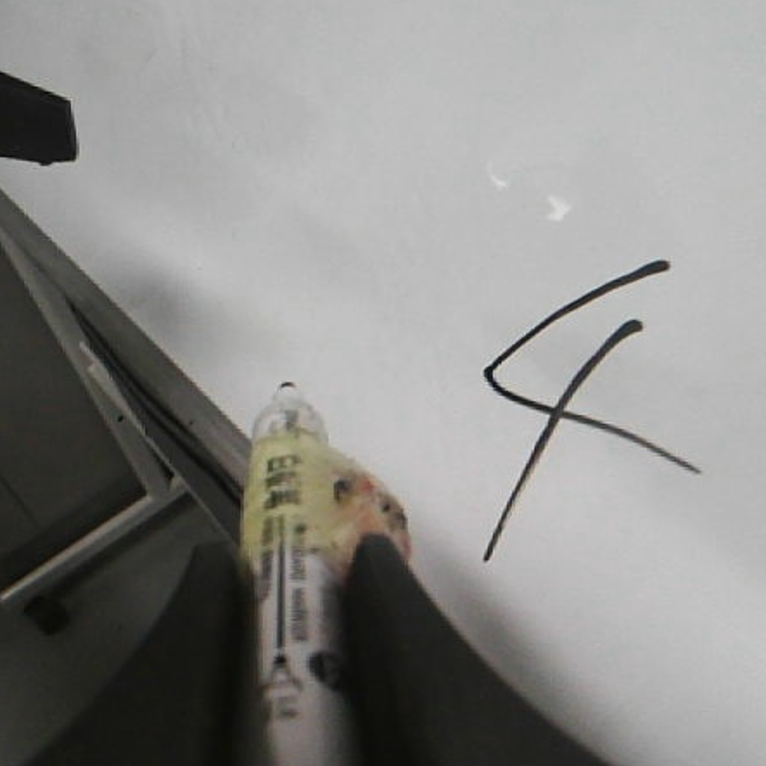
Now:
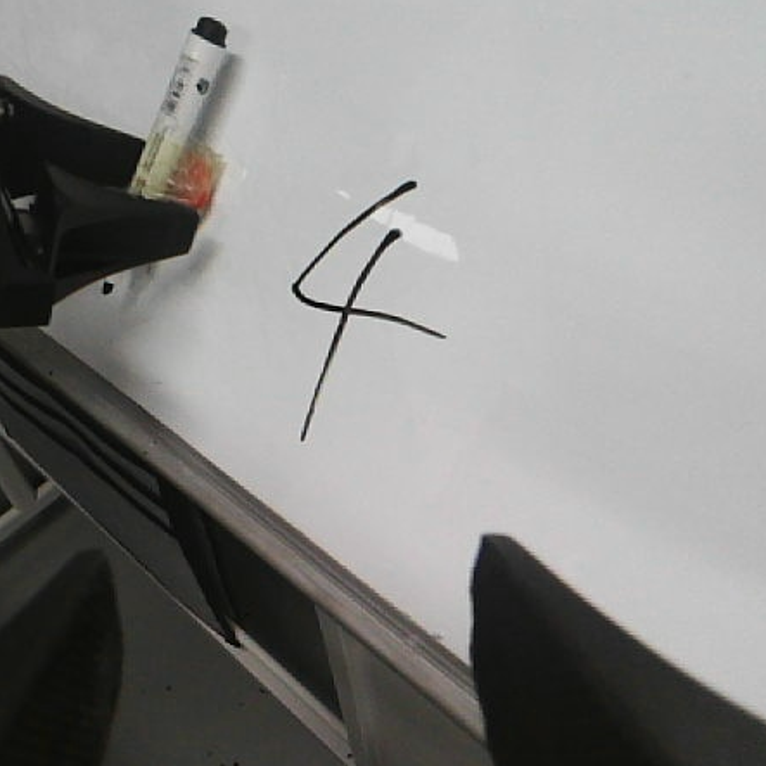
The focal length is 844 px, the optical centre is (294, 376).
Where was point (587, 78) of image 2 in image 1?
out of view
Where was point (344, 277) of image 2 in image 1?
[558, 370]
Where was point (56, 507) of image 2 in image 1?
[187, 497]
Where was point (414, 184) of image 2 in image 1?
[665, 265]
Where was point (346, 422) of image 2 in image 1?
[546, 552]
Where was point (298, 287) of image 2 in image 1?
[492, 373]
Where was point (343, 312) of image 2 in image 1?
[552, 413]
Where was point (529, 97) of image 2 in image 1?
out of view
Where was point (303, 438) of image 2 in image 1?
[487, 558]
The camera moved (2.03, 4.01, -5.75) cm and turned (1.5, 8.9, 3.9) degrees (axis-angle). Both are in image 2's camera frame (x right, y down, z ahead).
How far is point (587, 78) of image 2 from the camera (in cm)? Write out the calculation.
In image 1: out of view, so can't triangulate
Depth ≈ 26.8 cm
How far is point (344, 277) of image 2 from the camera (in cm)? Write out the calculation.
In image 1: (558, 370)
Lens distortion: small
Without the rotation = (558, 370) rotated by (-1.5, -8.9, -3.9) degrees = (420, 379)
Parallax in y = 379 - 277 = 102 px
Pixels from centre = 379 - 376 = 3 px
Depth = (focal length × move down - pixels from centre × move ahead) / parallax = (844 × 4.01 - 3 × (-5.75)) / 102 = (3384.44 - (-17.25)) / 102 = 3401.69 / 102 = 33.3 cm
